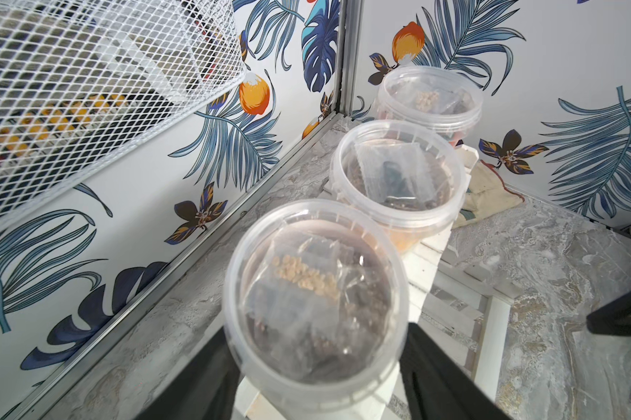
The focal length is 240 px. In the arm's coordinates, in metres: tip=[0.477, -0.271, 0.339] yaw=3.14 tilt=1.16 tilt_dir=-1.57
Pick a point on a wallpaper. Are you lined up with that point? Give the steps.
Wallpaper: pixel (66, 266)
Where the gripper would land if lowered straight down: (321, 395)
Gap right in the picture ≈ -0.340 m
Gap up in the picture ≈ 0.124 m
Picture right, in the arm's axes = (cos(yaw), sin(yaw)) = (cos(3.14), sin(3.14)) = (-1.000, 0.002)
Picture up, in the arm's axes = (-sin(yaw), cos(yaw)) = (-0.002, -1.000)
Move = gap right * picture right + gap up * picture up = -0.340 * (-1.000, 0.002) + 0.124 * (-0.002, -1.000) = (0.340, -0.125) m
New position = tip + move = (0.477, -0.271) + (0.340, -0.125) = (0.817, -0.396) m
Length of the move = sqrt(0.340^2 + (-0.125)^2) = 0.362 m
Lined up (within 0.02 m)? 0.362 >= 0.02, so no
